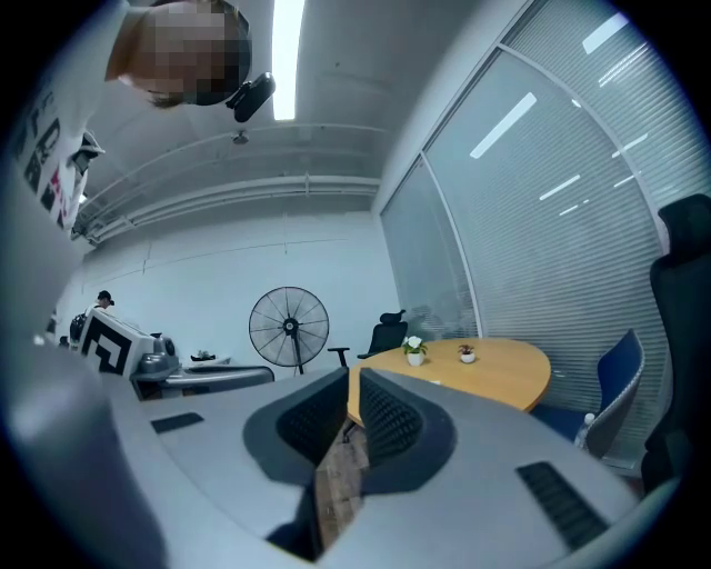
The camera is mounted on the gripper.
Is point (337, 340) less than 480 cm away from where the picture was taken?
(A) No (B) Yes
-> B
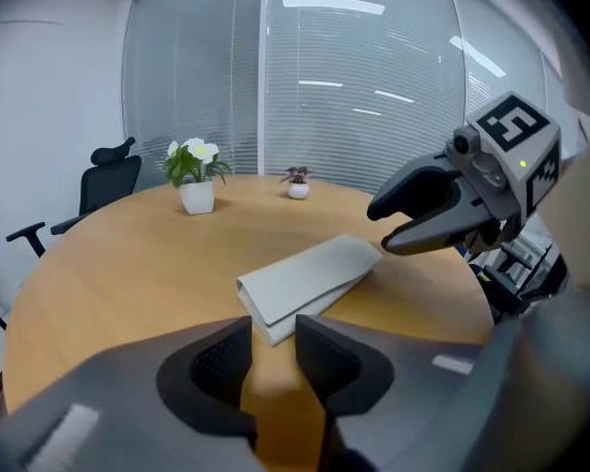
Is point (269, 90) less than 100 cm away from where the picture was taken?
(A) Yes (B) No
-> A
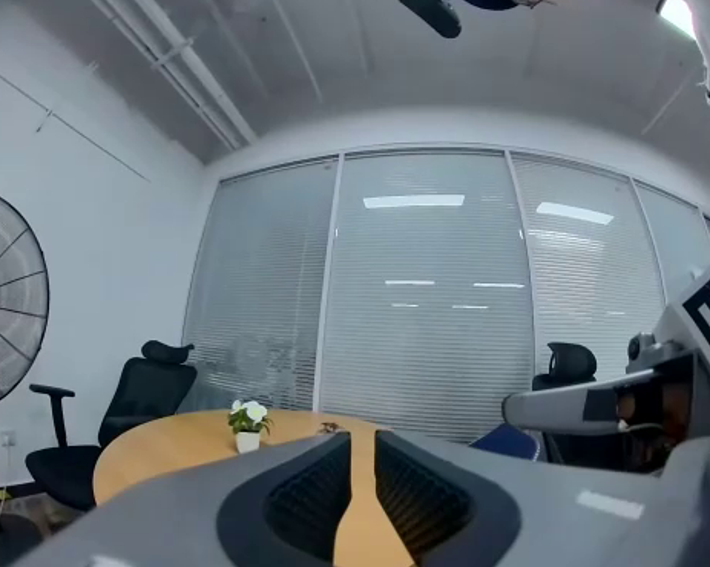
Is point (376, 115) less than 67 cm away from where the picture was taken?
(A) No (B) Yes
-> A
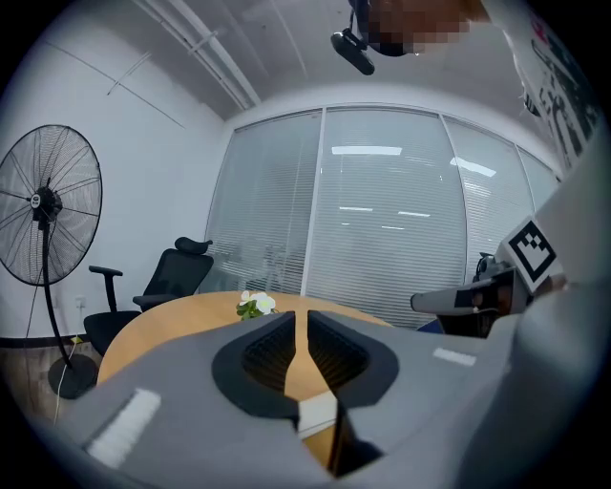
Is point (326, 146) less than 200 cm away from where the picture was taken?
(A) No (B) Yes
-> B
